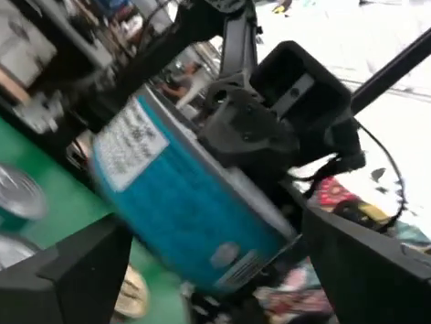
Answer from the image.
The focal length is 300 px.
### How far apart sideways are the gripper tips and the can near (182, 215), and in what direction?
I'd say 1.3 centimetres left.

